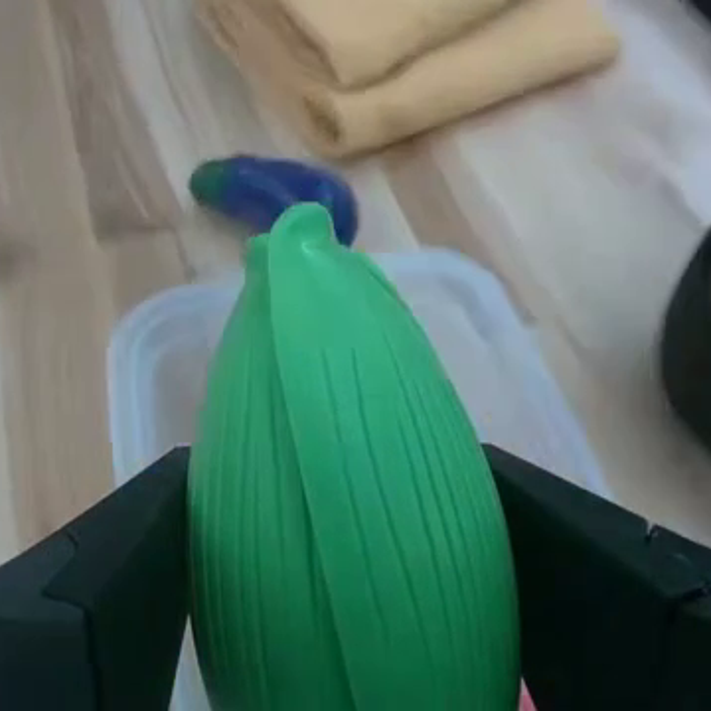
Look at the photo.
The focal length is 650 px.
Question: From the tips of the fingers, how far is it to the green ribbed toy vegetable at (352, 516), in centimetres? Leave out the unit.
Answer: 3.5

